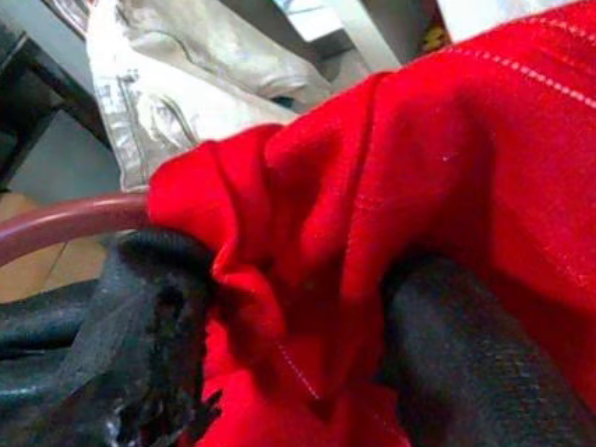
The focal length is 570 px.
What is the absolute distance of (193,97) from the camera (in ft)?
1.804

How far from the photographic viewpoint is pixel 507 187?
0.088 m

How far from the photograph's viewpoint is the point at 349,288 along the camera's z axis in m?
0.091

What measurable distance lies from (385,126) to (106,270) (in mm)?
45

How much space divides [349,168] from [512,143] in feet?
0.083

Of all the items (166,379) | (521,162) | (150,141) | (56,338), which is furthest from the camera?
(150,141)

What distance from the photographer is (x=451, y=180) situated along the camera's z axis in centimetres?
8.4

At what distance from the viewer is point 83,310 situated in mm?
114

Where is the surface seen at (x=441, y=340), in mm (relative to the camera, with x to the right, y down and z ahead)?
(18, 15, 73)

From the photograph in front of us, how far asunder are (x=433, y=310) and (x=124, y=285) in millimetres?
42

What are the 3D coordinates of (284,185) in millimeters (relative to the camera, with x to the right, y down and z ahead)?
(-2, -5, 80)

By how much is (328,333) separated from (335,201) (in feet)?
0.102

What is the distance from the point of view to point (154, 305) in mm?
71

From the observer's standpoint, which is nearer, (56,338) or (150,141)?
(56,338)

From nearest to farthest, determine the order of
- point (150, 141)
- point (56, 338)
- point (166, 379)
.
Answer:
point (166, 379), point (56, 338), point (150, 141)

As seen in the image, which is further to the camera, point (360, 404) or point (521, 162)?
point (360, 404)

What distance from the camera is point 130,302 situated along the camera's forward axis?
0.233 ft

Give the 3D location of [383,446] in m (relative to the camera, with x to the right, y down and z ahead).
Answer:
(0.018, 0.047, 0.119)

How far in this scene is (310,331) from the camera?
10.2 centimetres

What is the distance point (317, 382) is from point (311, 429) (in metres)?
0.014

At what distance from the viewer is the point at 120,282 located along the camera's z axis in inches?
2.94

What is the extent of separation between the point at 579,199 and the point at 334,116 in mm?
39

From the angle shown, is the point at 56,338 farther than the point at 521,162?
Yes
